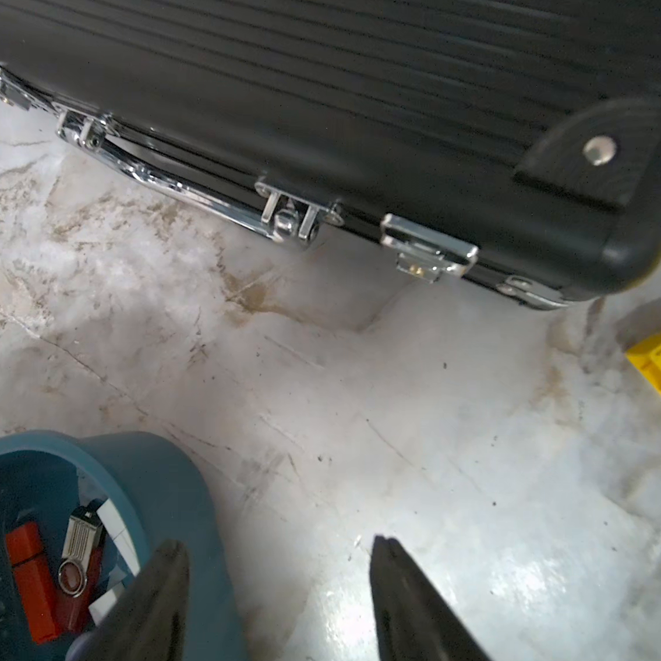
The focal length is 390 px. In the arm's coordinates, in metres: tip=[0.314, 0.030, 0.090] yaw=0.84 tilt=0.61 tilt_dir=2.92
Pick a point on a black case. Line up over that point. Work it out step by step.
Black case: pixel (420, 103)
Where the gripper would land: (341, 475)
Offset right in the image ≈ 0.033 m
Offset up in the image ≈ 0.109 m
Image right, in the arm's axes = (cos(yaw), sin(yaw)) = (cos(0.84), sin(0.84)) = (0.667, 0.745)
Image up, in the arm's axes = (-sin(yaw), cos(yaw)) = (-0.745, 0.667)
Move = offset right * image right + offset up * image up = 0.033 * (0.667, 0.745) + 0.109 * (-0.745, 0.667) = (-0.059, 0.097) m
Goal = tip + move = (0.314, 0.030) + (-0.059, 0.097) = (0.255, 0.127) m
Distance to move = sqrt((-0.059)^2 + 0.097^2) = 0.114 m
Lined up before the move (within 0.02 m)? 0.114 >= 0.02, so no
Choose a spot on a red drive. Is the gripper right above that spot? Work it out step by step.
Red drive: pixel (24, 540)
Where the gripper would land: (341, 475)
Offset right in the image ≈ -0.165 m
Offset up in the image ≈ -0.043 m
Image right, in the arm's axes = (cos(yaw), sin(yaw)) = (cos(0.84), sin(0.84)) = (0.667, 0.745)
Image up, in the arm's axes = (-sin(yaw), cos(yaw)) = (-0.745, 0.667)
Move = offset right * image right + offset up * image up = -0.165 * (0.667, 0.745) + (-0.043) * (-0.745, 0.667) = (-0.078, -0.152) m
Goal = tip + move = (0.314, 0.030) + (-0.078, -0.152) = (0.236, -0.122) m
Distance to move = sqrt((-0.078)^2 + (-0.152)^2) = 0.171 m
Lined up (within 0.02 m)? 0.171 >= 0.02, so no
